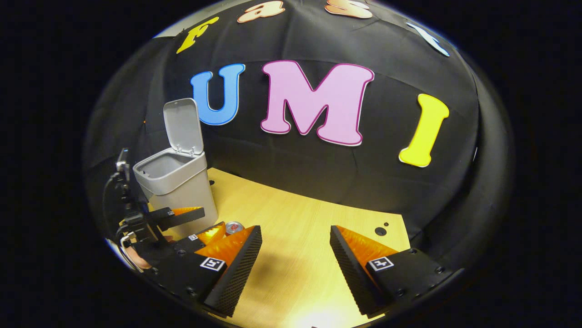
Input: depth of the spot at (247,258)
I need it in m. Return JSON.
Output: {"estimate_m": 0.089}
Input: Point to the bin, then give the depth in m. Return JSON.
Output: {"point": [179, 186], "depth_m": 0.276}
